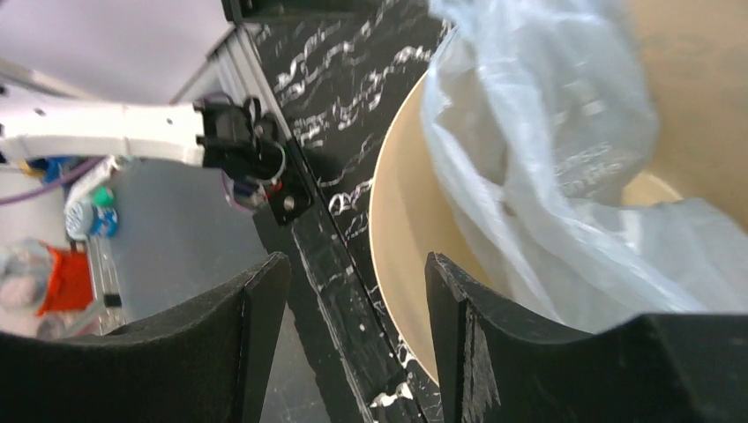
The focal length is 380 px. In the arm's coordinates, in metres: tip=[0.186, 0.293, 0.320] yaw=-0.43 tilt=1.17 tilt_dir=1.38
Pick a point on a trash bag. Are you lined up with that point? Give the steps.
Trash bag: at (538, 115)
Going straight down, the gripper lands at: (503, 290)
Offset right in the image ≈ 0.068 m
Offset up in the image ≈ 0.064 m
Image right, in the arm's axes = (cos(yaw), sin(yaw)) = (cos(-0.43), sin(-0.43)) = (0.909, -0.417)
Image up, in the arm's axes = (-sin(yaw), cos(yaw)) = (0.417, 0.909)
Move = offset right · image right + offset up · image up = 0.068 · (0.909, -0.417) + 0.064 · (0.417, 0.909) = (0.089, 0.030) m
New position = tip + move = (0.186, 0.293) + (0.089, 0.030) = (0.275, 0.323) m
Distance to move = √(0.089² + 0.030²) = 0.094 m
Lined up (within 0.02 m)? 0.094 ≥ 0.02, so no
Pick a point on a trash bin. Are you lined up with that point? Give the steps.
Trash bin: at (691, 31)
Going straight down, the gripper lands at: (503, 290)
Offset right in the image ≈ 0.145 m
Offset up in the image ≈ 0.125 m
Image right, in the arm's axes = (cos(yaw), sin(yaw)) = (cos(-0.43), sin(-0.43)) = (0.909, -0.417)
Image up, in the arm's axes = (-sin(yaw), cos(yaw)) = (0.417, 0.909)
Move = offset right · image right + offset up · image up = 0.145 · (0.909, -0.417) + 0.125 · (0.417, 0.909) = (0.184, 0.053) m
New position = tip + move = (0.186, 0.293) + (0.184, 0.053) = (0.370, 0.346) m
Distance to move = √(0.184² + 0.053²) = 0.191 m
Lined up (within 0.02 m)? 0.191 ≥ 0.02, so no
